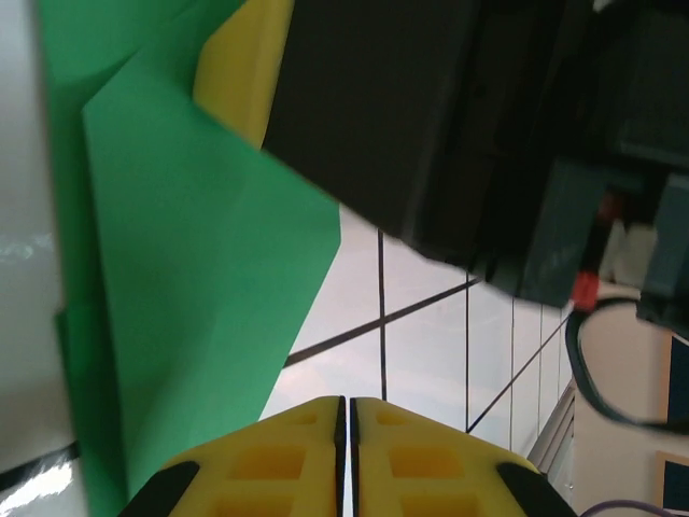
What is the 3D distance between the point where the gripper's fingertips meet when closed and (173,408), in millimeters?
50

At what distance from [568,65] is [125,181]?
9.4 cm

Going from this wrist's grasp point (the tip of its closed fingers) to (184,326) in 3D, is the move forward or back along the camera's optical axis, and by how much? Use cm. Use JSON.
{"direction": "forward", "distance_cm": 1.9}

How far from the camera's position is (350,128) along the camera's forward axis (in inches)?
3.00

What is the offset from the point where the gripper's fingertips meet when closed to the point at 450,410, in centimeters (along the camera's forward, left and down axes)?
(16.4, -6.4, 5.7)

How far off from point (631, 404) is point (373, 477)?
0.677 metres

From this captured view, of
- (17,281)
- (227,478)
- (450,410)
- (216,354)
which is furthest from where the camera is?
(450,410)

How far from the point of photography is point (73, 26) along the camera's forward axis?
0.088 metres

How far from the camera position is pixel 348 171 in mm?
77

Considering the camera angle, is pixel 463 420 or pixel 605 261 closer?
pixel 605 261

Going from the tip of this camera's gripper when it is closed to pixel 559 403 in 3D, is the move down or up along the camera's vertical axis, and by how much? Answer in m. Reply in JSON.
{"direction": "down", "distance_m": 0.147}

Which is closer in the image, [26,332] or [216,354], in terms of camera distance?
[26,332]

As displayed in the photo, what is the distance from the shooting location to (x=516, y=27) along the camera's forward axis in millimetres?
72

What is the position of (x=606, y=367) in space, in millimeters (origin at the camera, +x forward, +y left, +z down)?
(594, -372, 150)

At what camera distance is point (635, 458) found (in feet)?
1.930

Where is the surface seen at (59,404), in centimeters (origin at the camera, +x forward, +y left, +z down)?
(9.1, 6.1, 3.1)

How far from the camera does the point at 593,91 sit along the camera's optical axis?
63 mm

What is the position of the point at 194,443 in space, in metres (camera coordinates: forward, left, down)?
(0.117, 0.041, 0.050)

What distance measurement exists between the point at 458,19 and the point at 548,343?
46.2 cm

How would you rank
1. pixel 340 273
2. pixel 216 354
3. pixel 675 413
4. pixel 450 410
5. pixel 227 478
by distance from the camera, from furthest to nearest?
pixel 675 413 > pixel 450 410 > pixel 340 273 > pixel 216 354 > pixel 227 478

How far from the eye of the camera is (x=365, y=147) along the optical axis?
0.076m

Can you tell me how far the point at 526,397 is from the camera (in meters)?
0.403

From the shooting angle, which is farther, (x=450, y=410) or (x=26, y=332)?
(x=450, y=410)

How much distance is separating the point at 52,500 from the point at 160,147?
0.271ft

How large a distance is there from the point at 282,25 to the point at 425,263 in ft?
0.525

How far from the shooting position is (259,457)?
70 mm

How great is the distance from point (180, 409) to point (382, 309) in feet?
0.333
